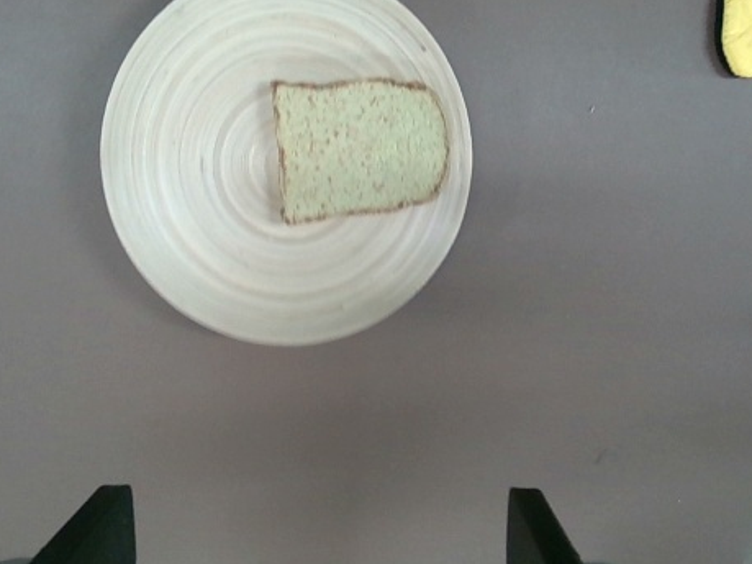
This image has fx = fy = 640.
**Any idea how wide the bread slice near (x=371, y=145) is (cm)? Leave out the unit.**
14.2

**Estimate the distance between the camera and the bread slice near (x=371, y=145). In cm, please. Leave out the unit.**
52.8

